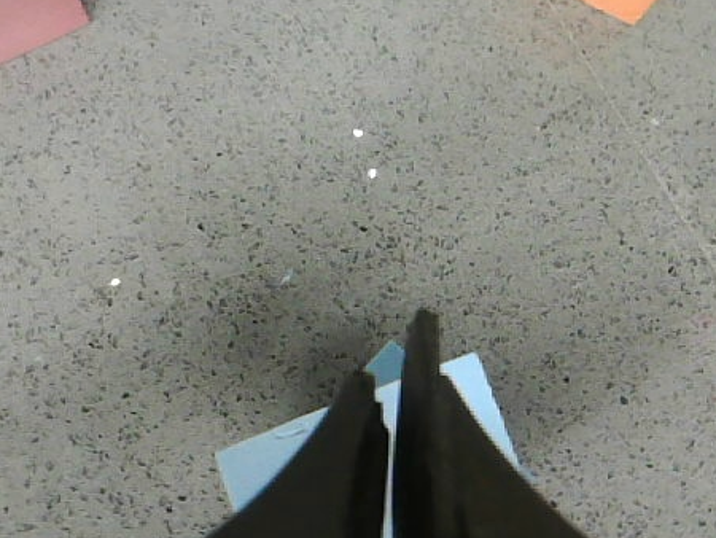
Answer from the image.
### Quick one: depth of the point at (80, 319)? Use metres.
0.288 m or so.

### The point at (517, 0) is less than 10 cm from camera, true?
No

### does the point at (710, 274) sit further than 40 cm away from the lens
No

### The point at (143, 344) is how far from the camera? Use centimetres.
It's 28.7 cm away.

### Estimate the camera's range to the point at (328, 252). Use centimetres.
I'd say 29.9 cm.

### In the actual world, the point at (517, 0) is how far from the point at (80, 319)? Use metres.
Straight line: 0.217 m.

